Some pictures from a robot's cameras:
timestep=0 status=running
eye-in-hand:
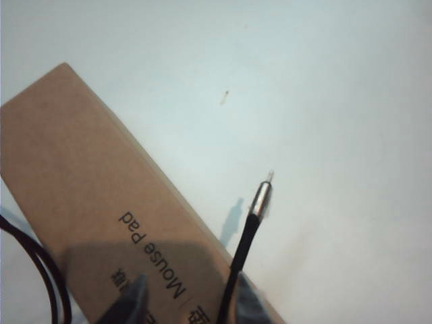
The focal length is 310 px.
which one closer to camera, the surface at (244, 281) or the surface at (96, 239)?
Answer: surface at (244, 281)
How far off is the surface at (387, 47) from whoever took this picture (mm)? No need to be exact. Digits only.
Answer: 252
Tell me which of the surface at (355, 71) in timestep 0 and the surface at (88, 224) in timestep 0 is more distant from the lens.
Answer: surface at (355, 71) in timestep 0
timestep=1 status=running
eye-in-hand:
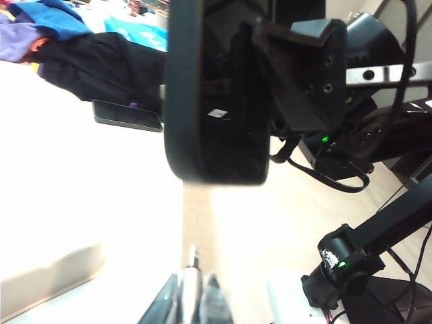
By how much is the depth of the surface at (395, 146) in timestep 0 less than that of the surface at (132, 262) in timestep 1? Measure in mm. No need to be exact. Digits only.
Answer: 220
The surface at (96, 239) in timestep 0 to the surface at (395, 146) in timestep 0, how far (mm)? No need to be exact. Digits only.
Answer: 209
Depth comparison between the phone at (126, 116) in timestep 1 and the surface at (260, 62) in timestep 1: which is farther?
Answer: phone at (126, 116) in timestep 1
